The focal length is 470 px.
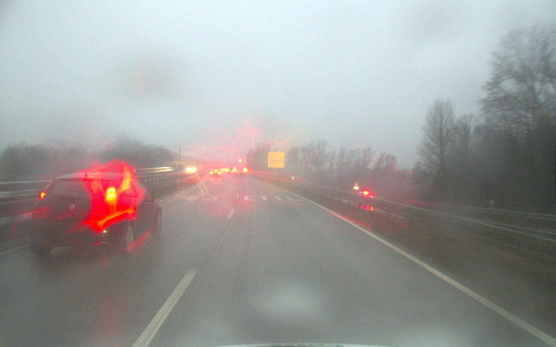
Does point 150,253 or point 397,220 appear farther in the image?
point 397,220

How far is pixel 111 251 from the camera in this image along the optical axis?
23.2ft

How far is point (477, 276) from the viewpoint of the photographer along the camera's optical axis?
272 inches

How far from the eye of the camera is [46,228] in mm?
6568

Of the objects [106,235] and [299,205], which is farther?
[299,205]

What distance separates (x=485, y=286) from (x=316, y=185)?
63.3 meters

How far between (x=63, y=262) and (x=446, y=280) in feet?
18.0

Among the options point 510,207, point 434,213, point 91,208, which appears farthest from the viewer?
point 510,207

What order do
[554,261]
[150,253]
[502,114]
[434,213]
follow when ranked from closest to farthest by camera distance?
[554,261]
[150,253]
[434,213]
[502,114]

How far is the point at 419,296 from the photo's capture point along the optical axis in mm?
5976

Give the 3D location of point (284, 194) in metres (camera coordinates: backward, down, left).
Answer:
(-69.40, 3.31, -0.33)

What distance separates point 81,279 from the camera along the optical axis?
21.6 feet

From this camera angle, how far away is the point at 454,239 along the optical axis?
1029 cm

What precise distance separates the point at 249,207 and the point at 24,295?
63.0m

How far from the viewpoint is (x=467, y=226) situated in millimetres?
8343

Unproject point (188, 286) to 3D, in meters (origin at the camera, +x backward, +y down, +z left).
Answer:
(-6.34, 1.50, 1.27)

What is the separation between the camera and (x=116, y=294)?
5.78m

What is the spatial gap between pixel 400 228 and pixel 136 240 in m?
7.01

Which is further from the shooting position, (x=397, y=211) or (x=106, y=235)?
(x=397, y=211)

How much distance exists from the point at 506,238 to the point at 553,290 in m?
0.94

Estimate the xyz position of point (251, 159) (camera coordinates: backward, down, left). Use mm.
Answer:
(-69294, -1646, 4616)

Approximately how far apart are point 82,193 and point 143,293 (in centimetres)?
202

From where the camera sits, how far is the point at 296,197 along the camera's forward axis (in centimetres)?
6943
